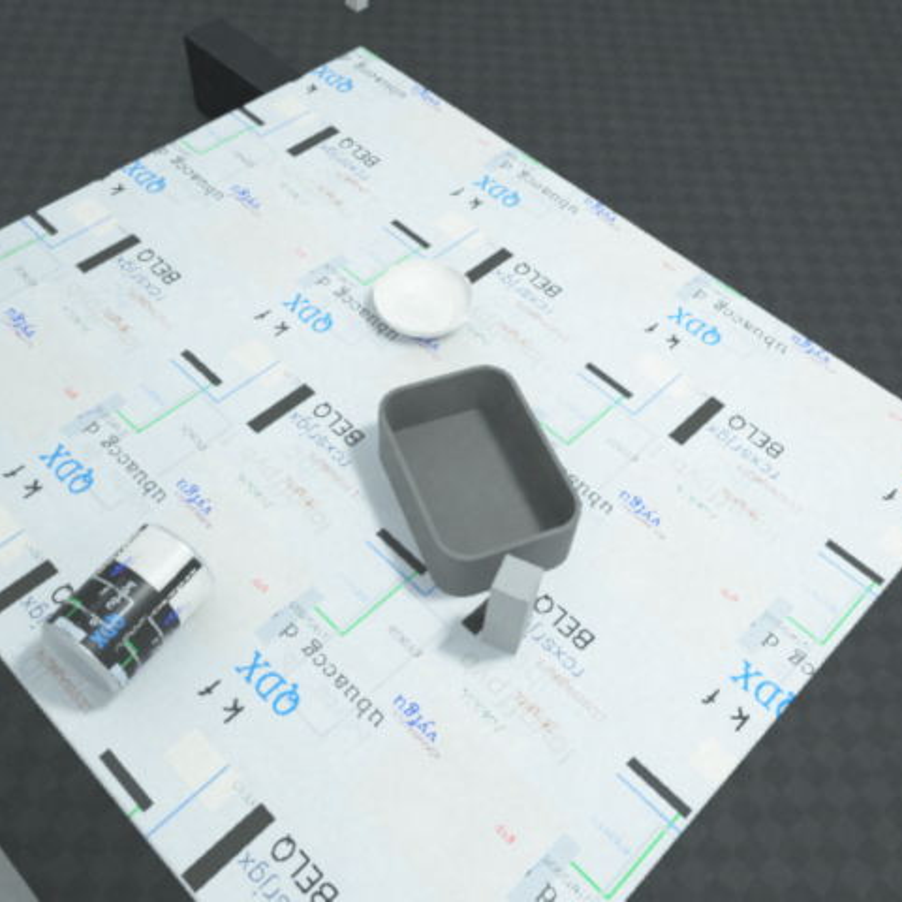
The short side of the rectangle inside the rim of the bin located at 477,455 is 11.5 centimeters.
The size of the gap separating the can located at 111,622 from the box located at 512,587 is 21.0 centimeters.
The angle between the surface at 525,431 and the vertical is 1 deg.
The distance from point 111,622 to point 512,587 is 28.5 centimeters.
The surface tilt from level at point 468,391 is 90 deg.
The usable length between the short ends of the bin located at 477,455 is 17.0 centimeters.
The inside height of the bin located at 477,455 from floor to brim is 5.7 centimeters.
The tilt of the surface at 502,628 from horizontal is 90 deg.
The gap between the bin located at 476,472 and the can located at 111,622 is 16.5 centimeters.
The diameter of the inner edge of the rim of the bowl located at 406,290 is 9.6 centimeters.
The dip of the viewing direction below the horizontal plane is 54 deg.
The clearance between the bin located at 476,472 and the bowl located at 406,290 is 7.9 centimeters.
